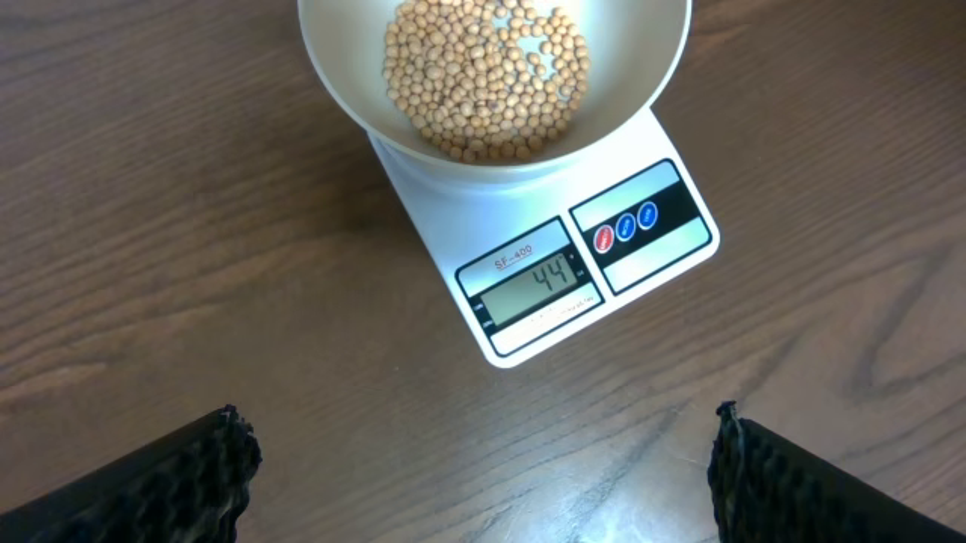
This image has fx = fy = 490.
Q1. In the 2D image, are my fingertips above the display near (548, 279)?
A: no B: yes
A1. A

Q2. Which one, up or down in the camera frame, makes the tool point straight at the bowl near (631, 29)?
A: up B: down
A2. A

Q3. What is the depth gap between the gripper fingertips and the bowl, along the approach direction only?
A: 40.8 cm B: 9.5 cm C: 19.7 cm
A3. C

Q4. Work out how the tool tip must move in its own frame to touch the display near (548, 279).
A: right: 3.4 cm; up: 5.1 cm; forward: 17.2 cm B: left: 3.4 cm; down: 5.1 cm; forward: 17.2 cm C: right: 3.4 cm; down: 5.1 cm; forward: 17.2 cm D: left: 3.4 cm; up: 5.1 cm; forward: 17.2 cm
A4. C

